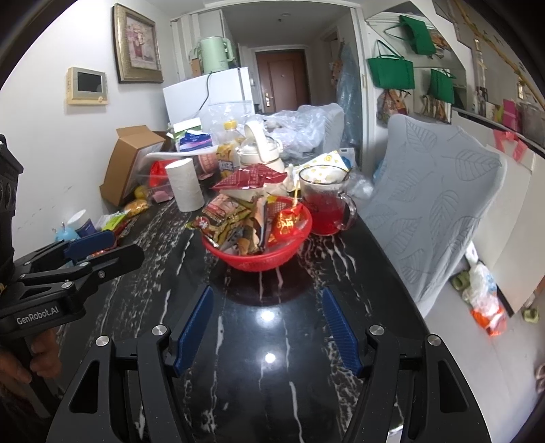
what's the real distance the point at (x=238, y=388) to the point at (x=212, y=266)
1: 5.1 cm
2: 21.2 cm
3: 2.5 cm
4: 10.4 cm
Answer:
2
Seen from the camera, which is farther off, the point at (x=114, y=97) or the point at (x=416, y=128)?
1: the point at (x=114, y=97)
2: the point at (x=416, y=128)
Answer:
1
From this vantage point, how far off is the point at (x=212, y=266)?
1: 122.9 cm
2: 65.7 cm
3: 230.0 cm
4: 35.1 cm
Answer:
4
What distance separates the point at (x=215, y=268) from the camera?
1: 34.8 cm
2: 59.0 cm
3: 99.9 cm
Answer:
1
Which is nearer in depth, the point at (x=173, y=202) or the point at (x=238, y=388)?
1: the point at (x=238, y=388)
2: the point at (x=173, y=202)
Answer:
1
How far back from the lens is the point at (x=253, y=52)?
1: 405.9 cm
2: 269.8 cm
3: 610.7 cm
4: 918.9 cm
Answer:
2
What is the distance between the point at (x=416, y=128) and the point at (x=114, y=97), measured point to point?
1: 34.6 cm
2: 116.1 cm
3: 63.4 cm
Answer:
2
